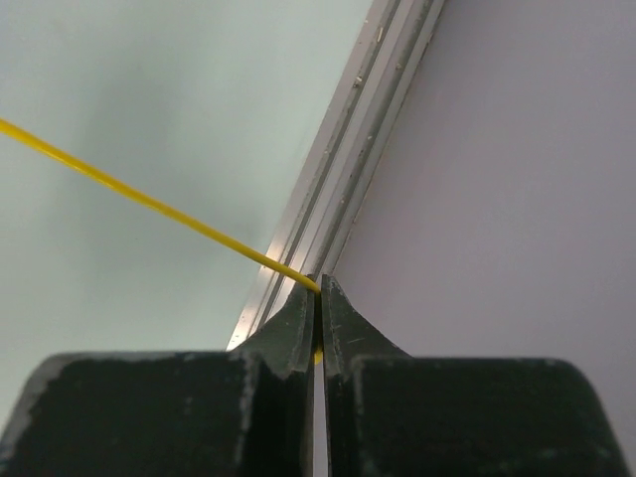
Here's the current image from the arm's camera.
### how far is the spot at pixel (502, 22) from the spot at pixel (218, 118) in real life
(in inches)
7.6 in

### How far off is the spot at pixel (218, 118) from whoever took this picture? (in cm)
22.5 cm

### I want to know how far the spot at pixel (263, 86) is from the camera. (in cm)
23.4 cm

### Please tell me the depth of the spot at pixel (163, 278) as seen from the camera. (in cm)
22.5 cm

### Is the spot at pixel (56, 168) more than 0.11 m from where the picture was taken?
yes

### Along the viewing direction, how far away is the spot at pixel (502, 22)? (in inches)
9.8 in

